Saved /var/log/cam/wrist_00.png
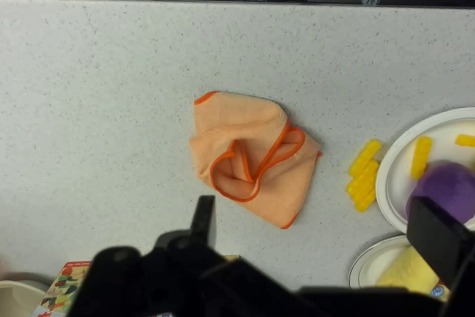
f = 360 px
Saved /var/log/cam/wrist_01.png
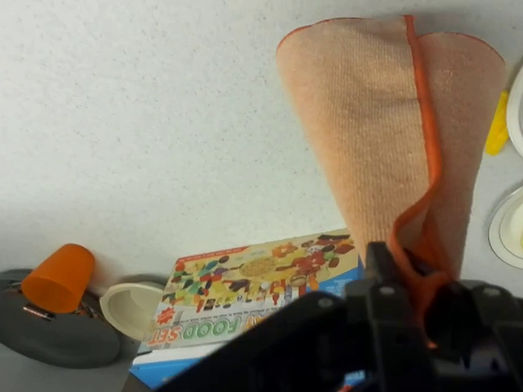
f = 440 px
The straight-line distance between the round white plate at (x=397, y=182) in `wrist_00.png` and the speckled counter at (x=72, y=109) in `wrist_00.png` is 0.41 m.
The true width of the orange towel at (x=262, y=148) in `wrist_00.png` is 0.17 m.
